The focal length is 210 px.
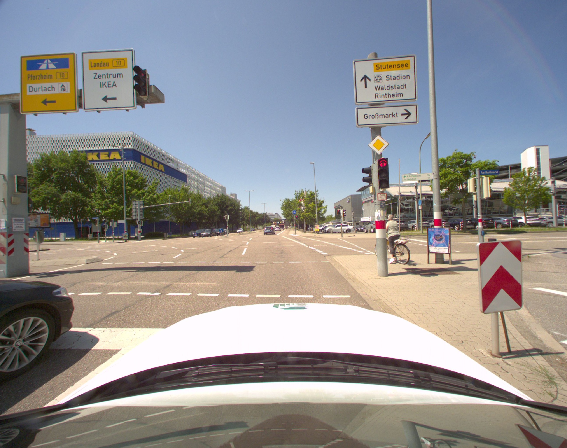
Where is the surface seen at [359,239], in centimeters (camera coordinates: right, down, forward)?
(618, 144, 1817)

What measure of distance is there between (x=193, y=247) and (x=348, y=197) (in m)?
70.9

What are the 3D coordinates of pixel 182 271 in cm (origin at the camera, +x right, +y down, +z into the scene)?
(-342, 157, 692)

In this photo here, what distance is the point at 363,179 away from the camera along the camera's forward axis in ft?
21.0

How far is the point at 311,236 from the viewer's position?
25570 mm

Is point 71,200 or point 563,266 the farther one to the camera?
point 71,200

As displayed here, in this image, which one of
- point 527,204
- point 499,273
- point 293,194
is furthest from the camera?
point 293,194

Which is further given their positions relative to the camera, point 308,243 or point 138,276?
point 308,243

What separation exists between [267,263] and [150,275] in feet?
12.6

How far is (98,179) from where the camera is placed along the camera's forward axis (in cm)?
4282

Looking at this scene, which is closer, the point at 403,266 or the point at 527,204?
the point at 403,266

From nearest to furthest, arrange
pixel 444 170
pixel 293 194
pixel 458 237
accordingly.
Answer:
pixel 458 237, pixel 444 170, pixel 293 194

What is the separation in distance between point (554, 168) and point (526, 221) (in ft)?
297

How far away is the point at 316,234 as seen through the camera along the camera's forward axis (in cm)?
2884

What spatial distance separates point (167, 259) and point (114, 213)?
145 ft

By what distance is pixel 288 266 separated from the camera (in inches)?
300

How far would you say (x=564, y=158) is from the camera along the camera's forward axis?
256 feet

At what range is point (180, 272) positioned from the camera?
22.3ft

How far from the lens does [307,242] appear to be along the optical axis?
687 inches

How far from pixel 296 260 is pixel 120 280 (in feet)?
18.9

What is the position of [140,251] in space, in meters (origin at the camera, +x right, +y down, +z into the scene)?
(-9.91, 1.91, 14.29)

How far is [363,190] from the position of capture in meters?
62.1

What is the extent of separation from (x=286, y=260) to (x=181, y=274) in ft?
12.9
